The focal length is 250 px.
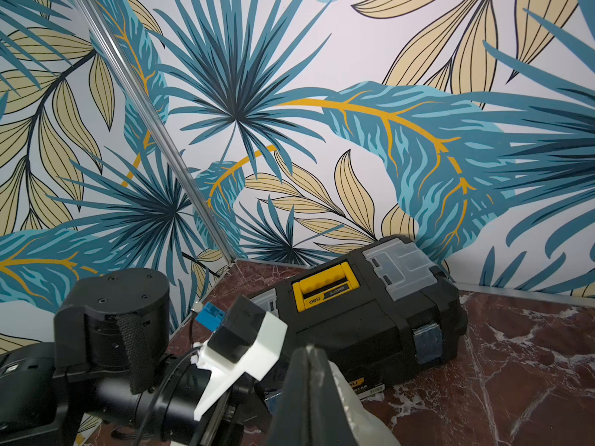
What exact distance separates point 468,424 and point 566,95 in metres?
0.500

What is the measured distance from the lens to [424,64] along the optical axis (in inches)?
16.28

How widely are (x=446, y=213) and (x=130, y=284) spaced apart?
57.1 cm

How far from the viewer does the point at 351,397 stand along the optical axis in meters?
0.220

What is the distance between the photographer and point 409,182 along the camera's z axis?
536 millimetres

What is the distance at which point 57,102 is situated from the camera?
0.603 meters

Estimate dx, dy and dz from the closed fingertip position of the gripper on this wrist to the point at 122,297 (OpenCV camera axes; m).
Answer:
(-0.139, 0.004, 0.103)

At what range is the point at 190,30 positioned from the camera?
0.572m

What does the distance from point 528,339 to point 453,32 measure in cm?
52.5

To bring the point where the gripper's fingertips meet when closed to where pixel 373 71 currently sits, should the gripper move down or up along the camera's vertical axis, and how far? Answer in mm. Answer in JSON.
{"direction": "up", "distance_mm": 311}

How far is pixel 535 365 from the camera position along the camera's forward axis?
1.388 ft

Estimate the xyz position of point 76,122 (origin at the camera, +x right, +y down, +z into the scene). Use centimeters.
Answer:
(-54.1, -23.0, 63.3)

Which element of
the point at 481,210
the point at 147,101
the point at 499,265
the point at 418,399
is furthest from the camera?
the point at 147,101

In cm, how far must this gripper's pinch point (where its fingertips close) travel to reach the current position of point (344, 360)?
35.0

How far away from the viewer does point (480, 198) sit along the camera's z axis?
0.489 m

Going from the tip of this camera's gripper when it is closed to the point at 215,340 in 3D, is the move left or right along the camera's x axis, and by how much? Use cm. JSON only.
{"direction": "left", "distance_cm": 6.1}

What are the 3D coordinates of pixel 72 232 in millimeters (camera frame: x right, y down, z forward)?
(-546, 22, 634)

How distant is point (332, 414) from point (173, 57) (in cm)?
78.2

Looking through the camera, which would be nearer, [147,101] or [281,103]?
[281,103]

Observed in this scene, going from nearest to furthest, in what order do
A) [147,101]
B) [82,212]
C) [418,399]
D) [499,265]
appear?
[418,399] → [499,265] → [82,212] → [147,101]

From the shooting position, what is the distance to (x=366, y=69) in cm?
45.7

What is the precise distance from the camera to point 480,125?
42.3 centimetres

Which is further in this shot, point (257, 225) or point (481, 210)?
point (257, 225)

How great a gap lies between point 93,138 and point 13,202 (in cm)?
21.2

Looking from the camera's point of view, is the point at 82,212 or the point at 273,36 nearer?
the point at 273,36

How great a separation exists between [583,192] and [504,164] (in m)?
0.129

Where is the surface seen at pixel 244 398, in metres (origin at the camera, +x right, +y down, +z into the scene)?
(-0.045, 0.143, 0.223)
